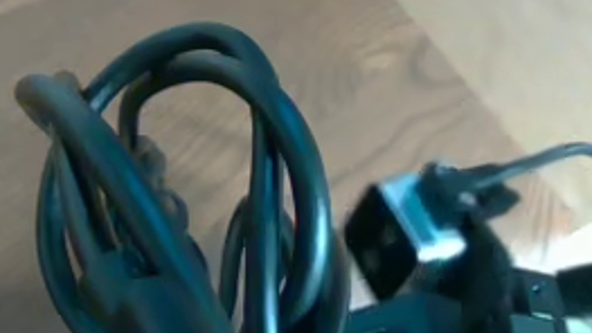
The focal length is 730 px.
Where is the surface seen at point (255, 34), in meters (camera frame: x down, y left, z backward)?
(-0.107, 0.034, -0.606)

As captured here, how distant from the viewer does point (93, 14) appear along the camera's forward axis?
19.23 inches

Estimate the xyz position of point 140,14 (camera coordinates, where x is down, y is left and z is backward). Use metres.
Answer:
(-0.106, 0.110, -0.521)

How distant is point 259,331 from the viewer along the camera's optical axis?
0.092 meters

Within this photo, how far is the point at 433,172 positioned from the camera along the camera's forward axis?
0.280 meters

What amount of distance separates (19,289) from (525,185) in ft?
1.958

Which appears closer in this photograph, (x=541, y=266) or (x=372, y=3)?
(x=541, y=266)

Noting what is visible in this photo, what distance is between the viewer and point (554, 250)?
0.764 meters

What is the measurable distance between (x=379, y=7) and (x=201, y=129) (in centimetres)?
36.2

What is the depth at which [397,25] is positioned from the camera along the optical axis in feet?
2.625

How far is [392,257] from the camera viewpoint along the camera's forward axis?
27.5cm

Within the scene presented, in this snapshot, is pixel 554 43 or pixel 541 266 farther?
pixel 554 43

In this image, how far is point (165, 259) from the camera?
0.086m

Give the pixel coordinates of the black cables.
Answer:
(194, 169)

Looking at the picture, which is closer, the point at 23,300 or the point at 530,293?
the point at 530,293

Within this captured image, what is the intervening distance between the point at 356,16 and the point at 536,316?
22.57 inches

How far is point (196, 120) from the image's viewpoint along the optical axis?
0.501 meters

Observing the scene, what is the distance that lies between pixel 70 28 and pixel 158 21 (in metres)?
0.079
